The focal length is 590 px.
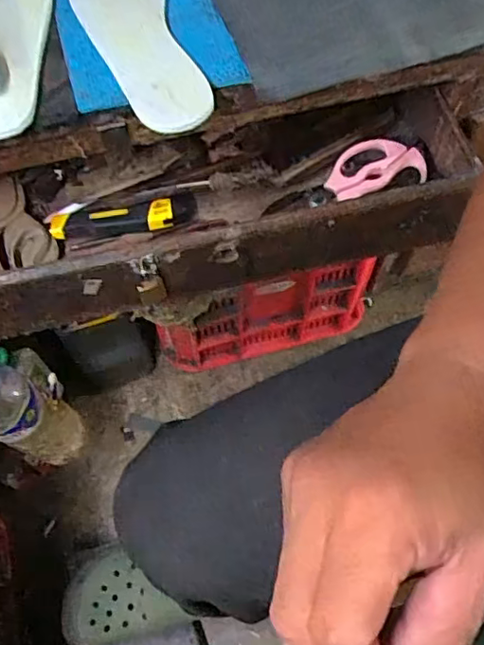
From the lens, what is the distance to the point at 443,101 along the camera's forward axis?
63.4cm

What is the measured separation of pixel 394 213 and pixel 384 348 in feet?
0.557

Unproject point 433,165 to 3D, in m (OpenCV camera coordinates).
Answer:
(0.200, -0.164, 0.624)

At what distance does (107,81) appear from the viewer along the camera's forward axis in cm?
50.8

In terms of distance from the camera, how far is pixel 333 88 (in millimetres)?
549

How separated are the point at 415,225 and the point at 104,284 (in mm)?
301

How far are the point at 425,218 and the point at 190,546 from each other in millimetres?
376

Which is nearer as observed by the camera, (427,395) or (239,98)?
(427,395)

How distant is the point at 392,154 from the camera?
615 millimetres

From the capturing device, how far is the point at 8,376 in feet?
2.019

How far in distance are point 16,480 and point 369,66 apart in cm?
72.4

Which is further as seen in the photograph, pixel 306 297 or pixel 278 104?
pixel 306 297

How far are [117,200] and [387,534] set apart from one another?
0.483 m

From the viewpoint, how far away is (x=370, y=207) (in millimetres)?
541

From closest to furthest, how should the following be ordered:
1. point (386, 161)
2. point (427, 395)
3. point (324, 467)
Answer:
1. point (324, 467)
2. point (427, 395)
3. point (386, 161)

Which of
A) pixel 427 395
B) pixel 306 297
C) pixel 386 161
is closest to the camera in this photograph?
pixel 427 395

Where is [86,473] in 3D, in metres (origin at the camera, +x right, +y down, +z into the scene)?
(-0.245, 0.238, 0.929)

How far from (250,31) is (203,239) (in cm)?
19.3

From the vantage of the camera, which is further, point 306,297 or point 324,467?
point 306,297

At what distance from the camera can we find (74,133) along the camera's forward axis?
0.514m

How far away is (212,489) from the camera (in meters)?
0.392

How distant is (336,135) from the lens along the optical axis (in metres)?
0.655

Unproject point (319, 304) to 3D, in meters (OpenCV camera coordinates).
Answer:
(0.122, -0.028, 0.935)
